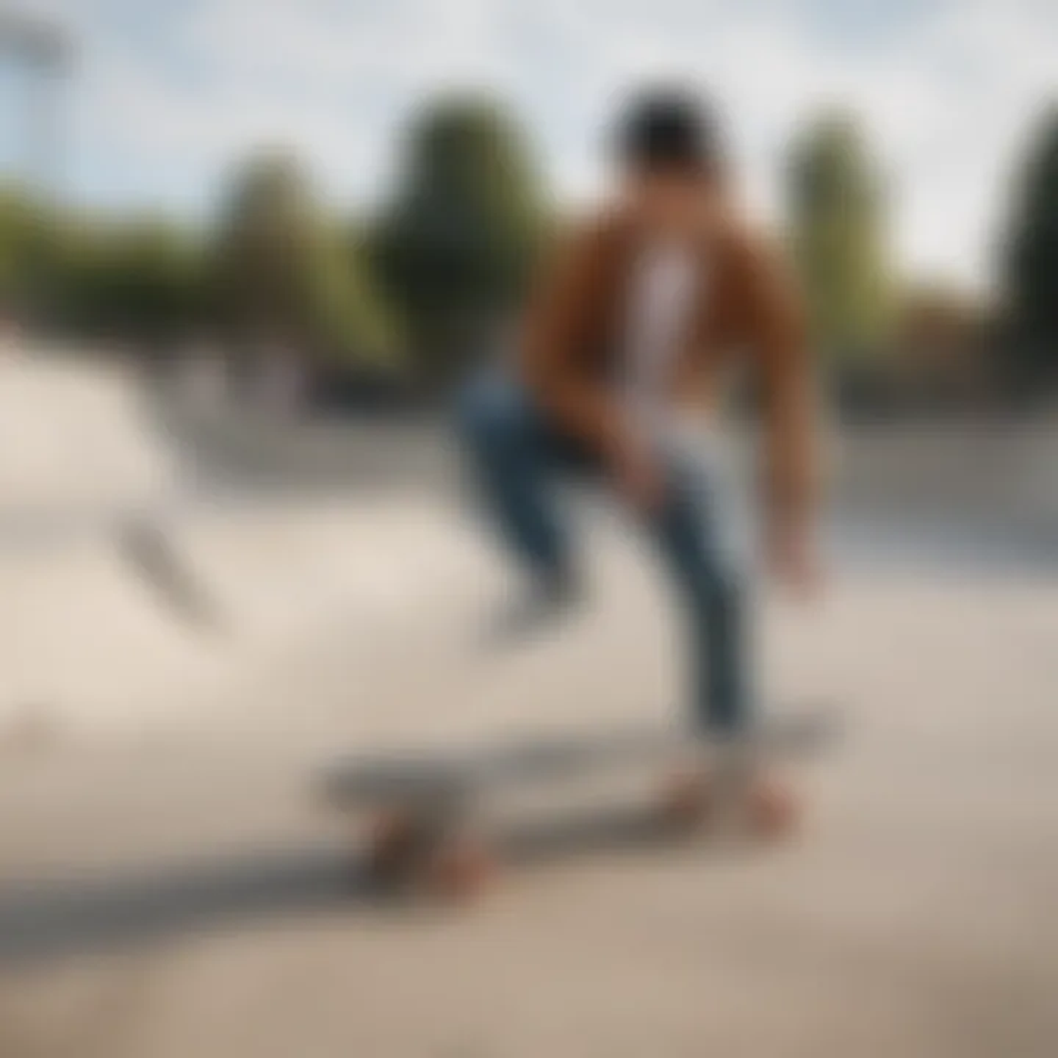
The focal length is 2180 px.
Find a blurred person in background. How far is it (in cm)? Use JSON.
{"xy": [654, 400], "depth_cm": 362.7}
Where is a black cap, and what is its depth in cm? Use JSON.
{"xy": [667, 131], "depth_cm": 360.2}
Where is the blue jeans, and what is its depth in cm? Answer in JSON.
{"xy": [673, 531], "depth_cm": 365.7}
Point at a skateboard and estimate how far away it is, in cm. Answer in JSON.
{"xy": [459, 792], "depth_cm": 365.1}
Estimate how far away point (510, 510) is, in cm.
368.8
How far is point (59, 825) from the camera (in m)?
3.82
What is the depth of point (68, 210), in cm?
377.9
